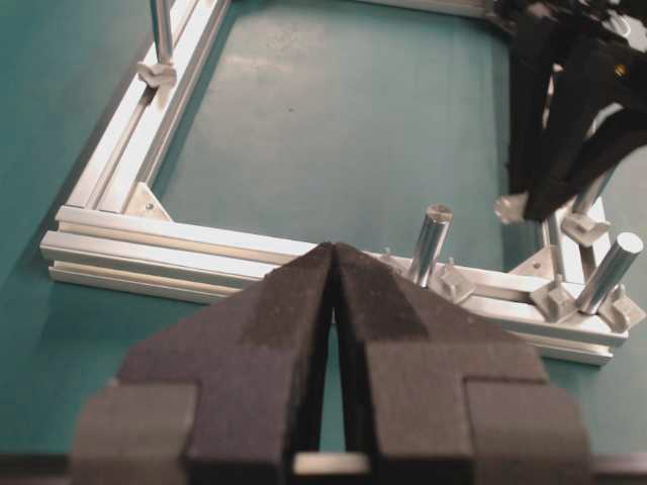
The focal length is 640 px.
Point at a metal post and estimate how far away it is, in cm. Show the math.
Pixel: (439, 216)
Edges: (417, 241), (440, 249)
Span in the image = sqrt((440 - 417)^2 + (249 - 241)^2) = 24 px
Physical span: about 1.2 cm
Distance = focal length * physical span / span in the image = 640 * 1.2 / 24 = 32.0 cm
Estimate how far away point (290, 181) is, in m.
0.416
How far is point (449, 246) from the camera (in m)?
0.390
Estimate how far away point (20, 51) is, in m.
0.485
